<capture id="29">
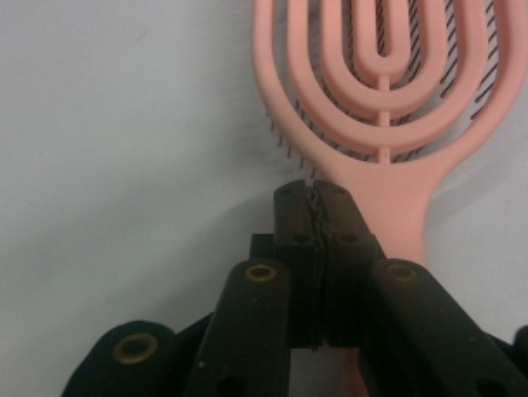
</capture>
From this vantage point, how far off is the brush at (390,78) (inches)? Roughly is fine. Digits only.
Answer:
4
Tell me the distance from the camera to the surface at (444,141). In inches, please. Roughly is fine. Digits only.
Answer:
5
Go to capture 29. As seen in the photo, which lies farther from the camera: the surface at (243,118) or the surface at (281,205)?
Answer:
surface at (243,118)
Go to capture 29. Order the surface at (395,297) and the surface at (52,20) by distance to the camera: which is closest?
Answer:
surface at (395,297)
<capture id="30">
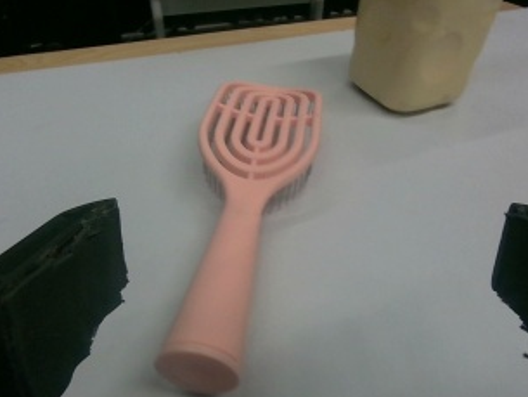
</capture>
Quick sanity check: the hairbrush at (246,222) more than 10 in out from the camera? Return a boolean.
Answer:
False
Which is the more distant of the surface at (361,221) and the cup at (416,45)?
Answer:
cup at (416,45)
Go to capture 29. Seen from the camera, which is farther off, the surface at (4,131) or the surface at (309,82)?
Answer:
surface at (4,131)
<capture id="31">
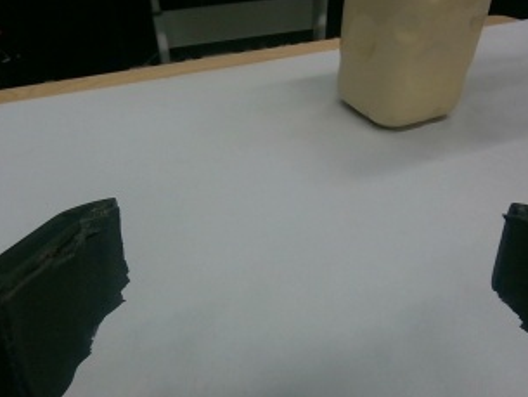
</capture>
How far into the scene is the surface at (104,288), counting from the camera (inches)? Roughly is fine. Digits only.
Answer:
3
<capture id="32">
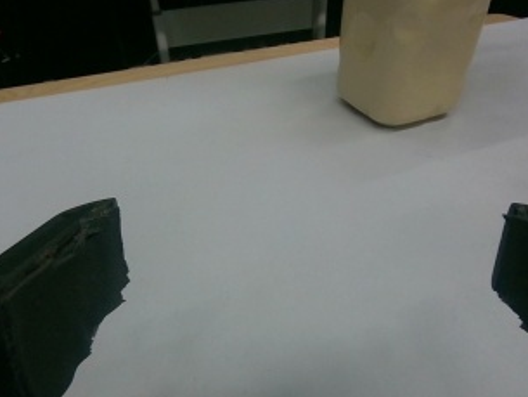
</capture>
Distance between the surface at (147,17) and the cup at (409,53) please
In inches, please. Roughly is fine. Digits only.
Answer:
60
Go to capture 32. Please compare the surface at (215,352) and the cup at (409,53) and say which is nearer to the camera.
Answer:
surface at (215,352)
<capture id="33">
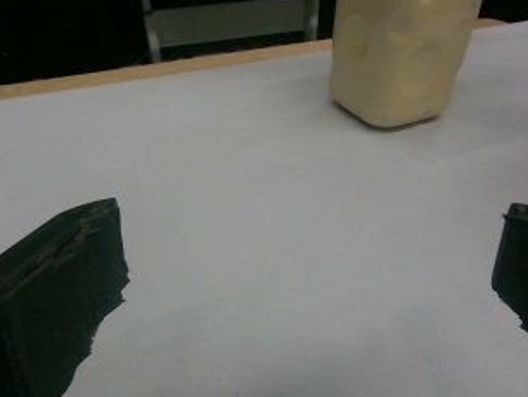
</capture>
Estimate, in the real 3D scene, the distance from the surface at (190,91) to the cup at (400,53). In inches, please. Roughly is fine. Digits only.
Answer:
8
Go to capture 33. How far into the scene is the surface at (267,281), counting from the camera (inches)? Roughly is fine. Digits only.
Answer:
7
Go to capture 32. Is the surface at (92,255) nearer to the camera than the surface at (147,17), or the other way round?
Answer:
surface at (92,255)
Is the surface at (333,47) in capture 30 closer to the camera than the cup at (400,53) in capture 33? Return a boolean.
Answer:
False
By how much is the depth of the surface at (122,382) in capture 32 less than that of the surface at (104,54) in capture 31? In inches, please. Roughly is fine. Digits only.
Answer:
55
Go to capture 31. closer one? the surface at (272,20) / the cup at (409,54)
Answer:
cup at (409,54)
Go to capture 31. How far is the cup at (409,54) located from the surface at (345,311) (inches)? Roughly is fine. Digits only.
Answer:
7
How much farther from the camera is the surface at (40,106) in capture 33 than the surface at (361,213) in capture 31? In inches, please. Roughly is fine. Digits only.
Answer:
5
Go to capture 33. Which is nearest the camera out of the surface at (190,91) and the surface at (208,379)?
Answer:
surface at (208,379)
